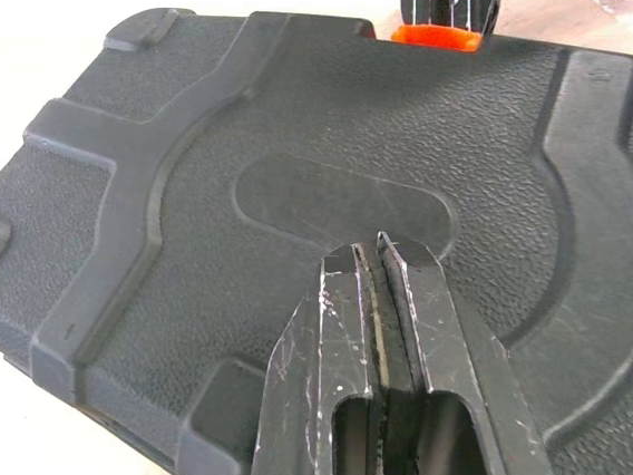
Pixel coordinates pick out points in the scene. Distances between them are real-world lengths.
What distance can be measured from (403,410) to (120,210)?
10.6 cm

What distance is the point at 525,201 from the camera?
107mm

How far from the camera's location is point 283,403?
68 millimetres

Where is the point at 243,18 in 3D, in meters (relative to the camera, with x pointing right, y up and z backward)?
(-0.028, 0.083, -0.165)

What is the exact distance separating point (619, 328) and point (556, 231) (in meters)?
0.025

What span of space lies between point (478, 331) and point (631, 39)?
161mm

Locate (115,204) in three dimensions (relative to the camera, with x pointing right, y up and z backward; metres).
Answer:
(-0.062, 0.010, -0.136)

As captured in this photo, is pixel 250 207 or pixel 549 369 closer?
pixel 549 369

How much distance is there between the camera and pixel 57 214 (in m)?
0.143

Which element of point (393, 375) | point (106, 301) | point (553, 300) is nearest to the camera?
point (393, 375)

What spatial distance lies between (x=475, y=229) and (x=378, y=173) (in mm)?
31

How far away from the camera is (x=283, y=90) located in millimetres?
144

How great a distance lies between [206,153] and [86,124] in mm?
54

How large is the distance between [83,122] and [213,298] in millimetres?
93

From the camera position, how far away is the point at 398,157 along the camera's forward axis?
0.401 ft

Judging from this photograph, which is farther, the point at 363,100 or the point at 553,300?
the point at 363,100

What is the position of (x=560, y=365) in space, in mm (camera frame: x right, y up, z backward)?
(49, -26, -87)

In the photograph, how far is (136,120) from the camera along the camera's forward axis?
0.501 ft

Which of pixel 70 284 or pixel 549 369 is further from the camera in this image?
pixel 70 284

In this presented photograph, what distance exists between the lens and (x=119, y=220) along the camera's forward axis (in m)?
0.133

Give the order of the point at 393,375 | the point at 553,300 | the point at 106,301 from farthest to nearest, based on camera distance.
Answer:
1. the point at 106,301
2. the point at 553,300
3. the point at 393,375

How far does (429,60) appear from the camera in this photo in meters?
0.136

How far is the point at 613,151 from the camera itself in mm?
109
